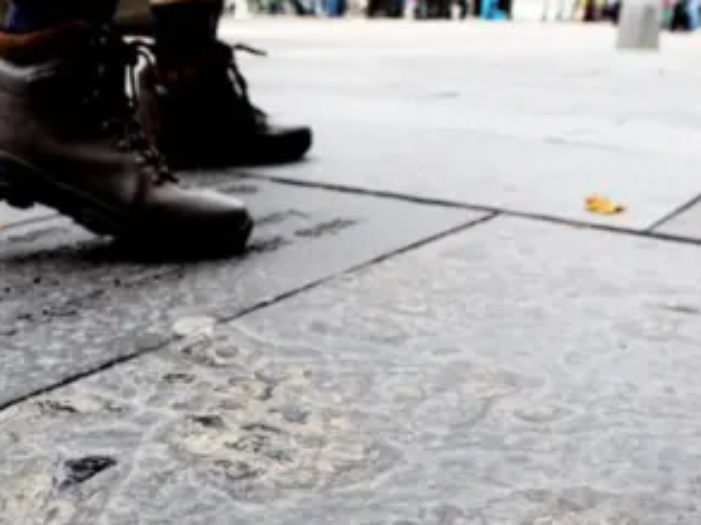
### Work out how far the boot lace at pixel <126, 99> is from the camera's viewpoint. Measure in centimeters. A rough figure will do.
151 centimeters

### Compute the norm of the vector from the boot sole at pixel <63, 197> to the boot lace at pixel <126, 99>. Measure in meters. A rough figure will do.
0.13 meters

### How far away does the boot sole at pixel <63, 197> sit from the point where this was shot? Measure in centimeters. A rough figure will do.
145 centimeters

